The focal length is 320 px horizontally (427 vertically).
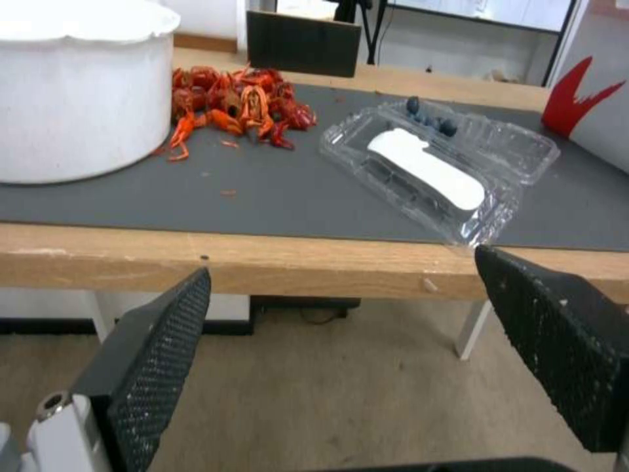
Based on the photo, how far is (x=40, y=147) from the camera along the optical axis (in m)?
0.241

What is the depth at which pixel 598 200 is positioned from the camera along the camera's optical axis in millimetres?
373

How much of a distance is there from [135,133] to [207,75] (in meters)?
0.202

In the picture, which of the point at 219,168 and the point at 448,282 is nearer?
the point at 448,282

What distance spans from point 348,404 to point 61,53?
101.1 cm

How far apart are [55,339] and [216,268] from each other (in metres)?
1.234

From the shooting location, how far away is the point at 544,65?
2.825 meters

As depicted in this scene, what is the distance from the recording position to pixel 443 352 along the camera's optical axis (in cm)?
124.6

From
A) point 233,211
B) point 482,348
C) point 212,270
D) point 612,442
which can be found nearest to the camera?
point 612,442

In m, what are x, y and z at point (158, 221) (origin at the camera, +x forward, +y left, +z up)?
(0.245, 0.120, 0.010)

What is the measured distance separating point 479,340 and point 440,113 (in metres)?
1.085

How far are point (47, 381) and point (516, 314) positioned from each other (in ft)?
4.328

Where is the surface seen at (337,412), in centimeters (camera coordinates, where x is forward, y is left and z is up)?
(102.3, -7.5, -42.0)

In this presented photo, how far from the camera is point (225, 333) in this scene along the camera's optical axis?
3.836ft

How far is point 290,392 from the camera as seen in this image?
105.0 cm

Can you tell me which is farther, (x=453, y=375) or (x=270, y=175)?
(x=453, y=375)

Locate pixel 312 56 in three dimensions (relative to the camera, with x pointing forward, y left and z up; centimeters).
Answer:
(64.7, 0.5, 27.9)

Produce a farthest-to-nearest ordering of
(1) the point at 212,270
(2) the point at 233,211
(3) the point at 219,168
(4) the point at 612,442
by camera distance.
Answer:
(3) the point at 219,168 > (2) the point at 233,211 > (1) the point at 212,270 > (4) the point at 612,442

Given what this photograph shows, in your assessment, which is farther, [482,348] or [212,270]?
[482,348]

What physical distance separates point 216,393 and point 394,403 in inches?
23.20

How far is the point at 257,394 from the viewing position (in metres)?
1.033

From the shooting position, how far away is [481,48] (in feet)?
9.269

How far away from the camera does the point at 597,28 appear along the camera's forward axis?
0.490 meters
